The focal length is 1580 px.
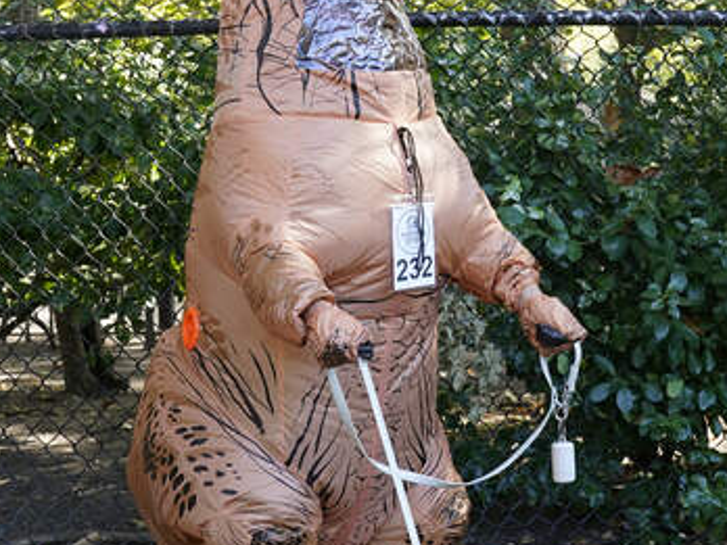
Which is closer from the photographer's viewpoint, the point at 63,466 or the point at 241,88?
the point at 241,88

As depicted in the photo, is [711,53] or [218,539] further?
[711,53]

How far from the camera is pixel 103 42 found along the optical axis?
5547mm

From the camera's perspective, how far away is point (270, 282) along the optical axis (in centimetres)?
344

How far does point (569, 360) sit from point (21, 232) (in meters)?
2.11

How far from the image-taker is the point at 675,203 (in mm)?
4823

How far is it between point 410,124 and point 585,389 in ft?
4.64

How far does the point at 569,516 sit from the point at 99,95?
2.17 metres

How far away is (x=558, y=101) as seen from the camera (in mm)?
4917

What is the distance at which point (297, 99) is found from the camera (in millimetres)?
3659

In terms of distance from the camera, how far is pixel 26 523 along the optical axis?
18.9 ft

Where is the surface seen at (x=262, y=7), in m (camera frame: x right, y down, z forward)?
(-0.23, -0.62, 3.72)

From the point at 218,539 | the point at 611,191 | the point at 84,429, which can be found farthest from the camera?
the point at 84,429

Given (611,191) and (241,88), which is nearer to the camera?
(241,88)

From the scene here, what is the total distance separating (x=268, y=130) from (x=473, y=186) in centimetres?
55

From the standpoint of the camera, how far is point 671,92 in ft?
16.5

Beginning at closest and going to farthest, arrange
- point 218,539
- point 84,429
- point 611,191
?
1. point 218,539
2. point 611,191
3. point 84,429

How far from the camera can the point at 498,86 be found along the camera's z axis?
5.07 metres

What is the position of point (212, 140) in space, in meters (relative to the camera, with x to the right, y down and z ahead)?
(-0.36, -0.31, 3.77)

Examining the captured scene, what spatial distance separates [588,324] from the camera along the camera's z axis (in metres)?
4.87

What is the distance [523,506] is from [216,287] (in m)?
2.08

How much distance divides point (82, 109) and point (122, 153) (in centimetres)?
22

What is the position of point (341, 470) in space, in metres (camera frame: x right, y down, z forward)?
(-0.05, 0.47, 3.72)
